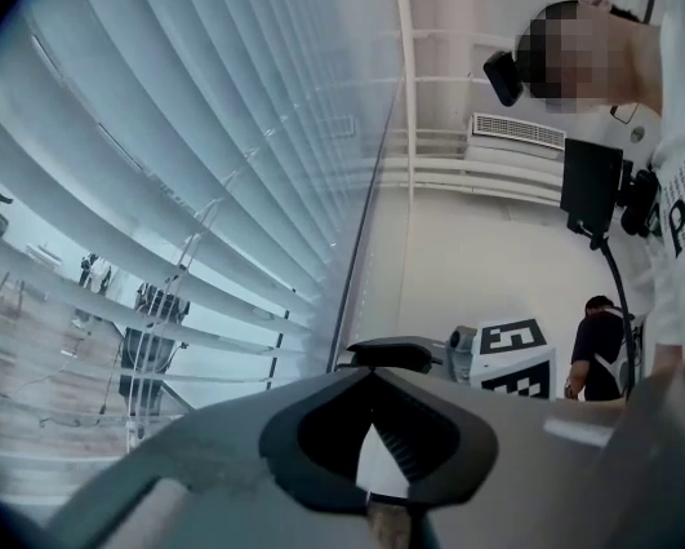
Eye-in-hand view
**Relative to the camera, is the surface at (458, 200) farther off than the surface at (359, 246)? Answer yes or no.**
Yes.

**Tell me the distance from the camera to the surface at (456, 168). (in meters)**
1.24 m.

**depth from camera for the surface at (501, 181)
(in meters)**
1.21 m.

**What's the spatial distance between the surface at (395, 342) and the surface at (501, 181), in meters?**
1.82 m.

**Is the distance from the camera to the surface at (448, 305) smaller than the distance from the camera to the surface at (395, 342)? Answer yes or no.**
No.

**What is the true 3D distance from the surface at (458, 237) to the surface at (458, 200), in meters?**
0.46 m.

